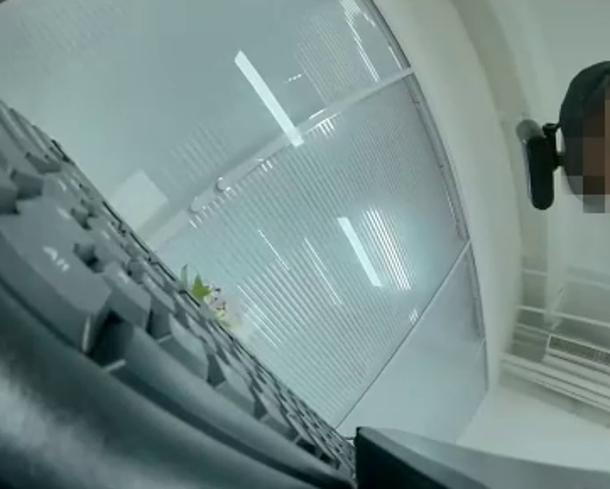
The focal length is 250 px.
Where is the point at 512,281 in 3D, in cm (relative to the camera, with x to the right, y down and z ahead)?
(223.8, 28.9, 234.1)

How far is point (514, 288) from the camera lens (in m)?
2.429

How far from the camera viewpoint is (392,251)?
1164 millimetres

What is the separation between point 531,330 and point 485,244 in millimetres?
1897

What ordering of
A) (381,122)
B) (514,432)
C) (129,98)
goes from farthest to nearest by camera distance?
(514,432), (381,122), (129,98)

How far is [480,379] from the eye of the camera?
7.151 ft

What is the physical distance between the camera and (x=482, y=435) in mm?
2073

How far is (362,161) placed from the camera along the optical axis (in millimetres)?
1046

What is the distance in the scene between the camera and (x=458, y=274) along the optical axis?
62.51 inches

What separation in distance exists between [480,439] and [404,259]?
8.856 ft

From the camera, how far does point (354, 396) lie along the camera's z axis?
41.29 inches

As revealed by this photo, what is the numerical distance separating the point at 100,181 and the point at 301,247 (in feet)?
2.039

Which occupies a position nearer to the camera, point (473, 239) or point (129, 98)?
point (129, 98)

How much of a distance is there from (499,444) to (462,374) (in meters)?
1.395

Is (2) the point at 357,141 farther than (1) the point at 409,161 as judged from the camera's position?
No

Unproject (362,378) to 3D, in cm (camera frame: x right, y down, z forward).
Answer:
(27.9, 61.6, 107.6)

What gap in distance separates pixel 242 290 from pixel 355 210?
54.4cm

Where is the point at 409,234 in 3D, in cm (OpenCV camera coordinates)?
(51.2, -6.2, 123.6)

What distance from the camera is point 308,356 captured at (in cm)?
89.9

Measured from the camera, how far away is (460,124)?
1496 mm

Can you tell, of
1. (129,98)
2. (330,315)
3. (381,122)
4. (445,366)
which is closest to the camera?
(129,98)

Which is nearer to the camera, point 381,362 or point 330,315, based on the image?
point 330,315

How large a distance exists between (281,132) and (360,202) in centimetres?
40.8
